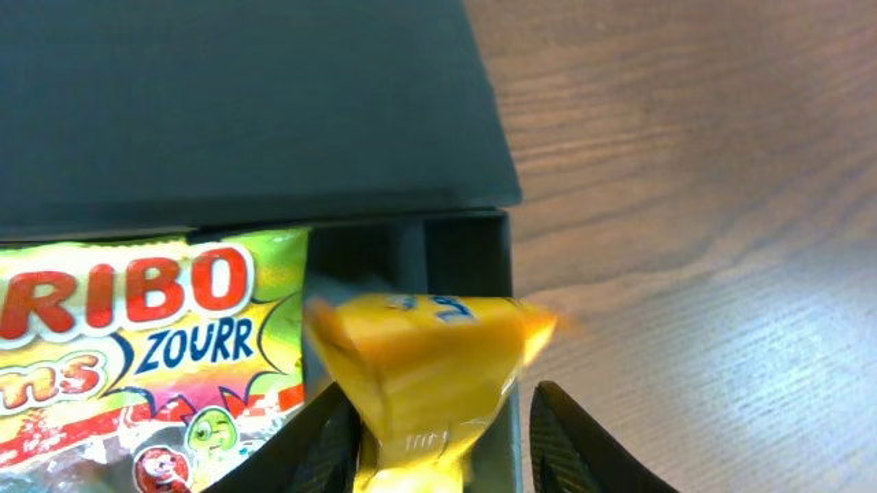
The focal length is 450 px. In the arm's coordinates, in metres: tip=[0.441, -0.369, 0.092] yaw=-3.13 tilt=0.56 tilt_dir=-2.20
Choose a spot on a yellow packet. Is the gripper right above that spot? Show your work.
Yellow packet: at (426, 363)
Where the gripper would land: (357, 323)
Offset right in the image ≈ -0.007 m (as if seen from straight overhead; perspective puts the point's pixel right of the landing spot)
Offset up in the image ≈ 0.013 m (as if seen from straight overhead; perspective puts the point's pixel below the landing spot)
Image right, in the arm's axes = (cos(yaw), sin(yaw)) = (cos(-3.13), sin(-3.13)) = (-1.000, -0.012)
Image up, in the arm's axes = (-sin(yaw), cos(yaw)) = (0.012, -1.000)
Move = offset right × image right + offset up × image up = -0.007 × (-1.000, -0.012) + 0.013 × (0.012, -1.000) = (0.007, -0.013) m
New position = tip + move = (0.441, -0.369) + (0.007, -0.013) = (0.448, -0.382) m
Distance to move = √(0.007² + (-0.013)²) = 0.015 m
Lined up (within 0.02 m)? 0.015 < 0.02, so yes
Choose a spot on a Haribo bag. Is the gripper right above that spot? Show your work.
Haribo bag: at (137, 329)
Where the gripper would land: (357, 323)
Offset right in the image ≈ -0.076 m
Offset up in the image ≈ 0.005 m
Image right, in the arm's axes = (cos(yaw), sin(yaw)) = (cos(-3.13), sin(-3.13)) = (-1.000, -0.012)
Image up, in the arm's axes = (-sin(yaw), cos(yaw)) = (0.012, -1.000)
Move = offset right × image right + offset up × image up = -0.076 × (-1.000, -0.012) + 0.005 × (0.012, -1.000) = (0.076, -0.004) m
New position = tip + move = (0.441, -0.369) + (0.076, -0.004) = (0.517, -0.373) m
Distance to move = √(0.076² + (-0.004)²) = 0.076 m
Lined up (within 0.02 m)? 0.076 ≥ 0.02, so no
